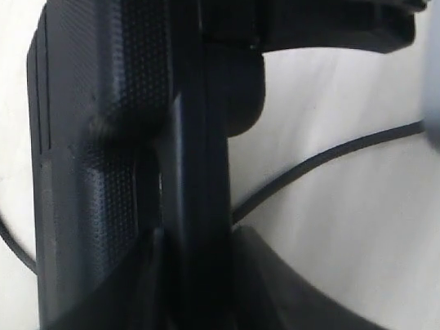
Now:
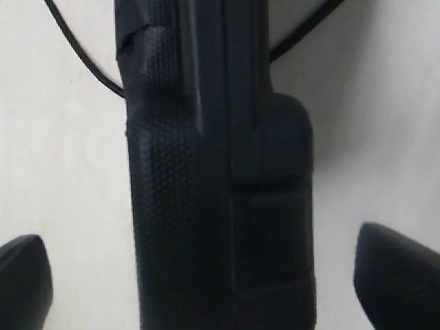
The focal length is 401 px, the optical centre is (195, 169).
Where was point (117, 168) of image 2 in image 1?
[10, 305]
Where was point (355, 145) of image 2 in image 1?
hidden
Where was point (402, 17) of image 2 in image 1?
[307, 209]
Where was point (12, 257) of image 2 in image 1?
on the gripper
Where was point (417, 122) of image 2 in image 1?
hidden
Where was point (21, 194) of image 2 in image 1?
out of view
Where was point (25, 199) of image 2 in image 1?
out of view
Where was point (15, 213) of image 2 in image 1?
out of view
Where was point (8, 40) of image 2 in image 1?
out of view
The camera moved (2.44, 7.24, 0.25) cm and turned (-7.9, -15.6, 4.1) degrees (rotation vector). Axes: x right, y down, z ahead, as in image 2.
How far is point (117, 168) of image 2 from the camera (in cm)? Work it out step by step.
In image 1: (10, 305)
Lens distortion: small
With the camera's turn undone = (10, 305) rotated by (7.9, 15.6, -4.1) degrees = (141, 245)
Disparity in y = 245 − 168 = 77 px
Pixels from centre = 245 − 169 = 76 px
Depth = (focal length × move down − pixels from centre × move ahead) ÷ disparity = (401 × 7.24 − 76 × 0.25) ÷ 77 = (2903.24 − 19) ÷ 77 = 2884.24 ÷ 77 = 37.5 cm
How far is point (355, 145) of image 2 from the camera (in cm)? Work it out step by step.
In image 1: hidden, so can't triangulate
Estimated depth ≈ 26.2 cm
